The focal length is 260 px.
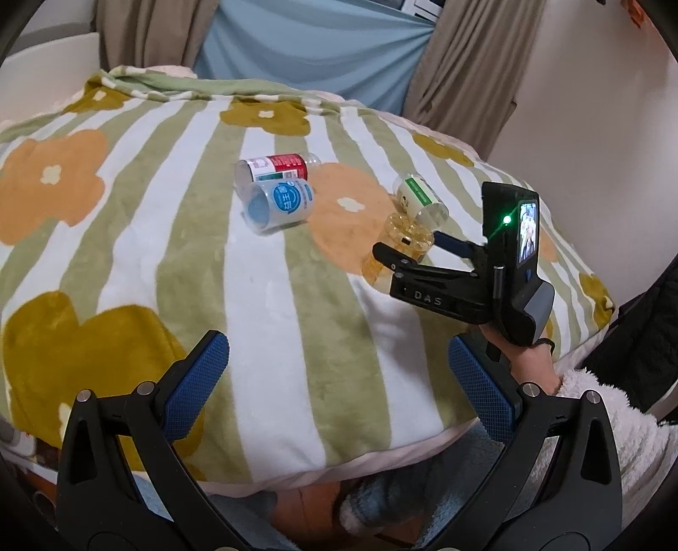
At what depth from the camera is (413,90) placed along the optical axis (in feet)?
3.619

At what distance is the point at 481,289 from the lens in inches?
7.28

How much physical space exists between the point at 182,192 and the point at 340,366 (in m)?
0.355

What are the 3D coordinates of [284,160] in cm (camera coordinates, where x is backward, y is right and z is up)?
(-37.1, -8.8, 15.9)

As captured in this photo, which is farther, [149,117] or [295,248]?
[149,117]

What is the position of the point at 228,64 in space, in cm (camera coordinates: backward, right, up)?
(-87.6, -53.4, 94.6)

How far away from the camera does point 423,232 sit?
0.965 feet

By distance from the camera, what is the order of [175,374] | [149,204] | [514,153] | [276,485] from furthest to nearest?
[514,153] → [149,204] → [276,485] → [175,374]

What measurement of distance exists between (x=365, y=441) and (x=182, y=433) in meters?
0.191

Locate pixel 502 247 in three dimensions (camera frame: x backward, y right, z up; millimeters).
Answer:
(-169, 120, 13)

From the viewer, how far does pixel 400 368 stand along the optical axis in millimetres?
261

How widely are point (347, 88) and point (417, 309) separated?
4.086ft

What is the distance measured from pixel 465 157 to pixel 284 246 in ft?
2.705

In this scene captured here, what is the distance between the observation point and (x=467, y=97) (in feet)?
3.620

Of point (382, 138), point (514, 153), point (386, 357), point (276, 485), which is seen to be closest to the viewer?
point (276, 485)

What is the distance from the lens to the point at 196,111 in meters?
0.541

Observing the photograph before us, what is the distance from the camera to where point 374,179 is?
1.858 feet

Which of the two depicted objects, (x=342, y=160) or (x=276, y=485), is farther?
(x=342, y=160)

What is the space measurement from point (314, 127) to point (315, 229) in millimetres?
430

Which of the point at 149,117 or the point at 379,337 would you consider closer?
the point at 379,337

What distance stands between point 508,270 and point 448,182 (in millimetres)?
581

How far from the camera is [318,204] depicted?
43.7cm

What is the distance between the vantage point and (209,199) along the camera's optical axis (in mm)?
363
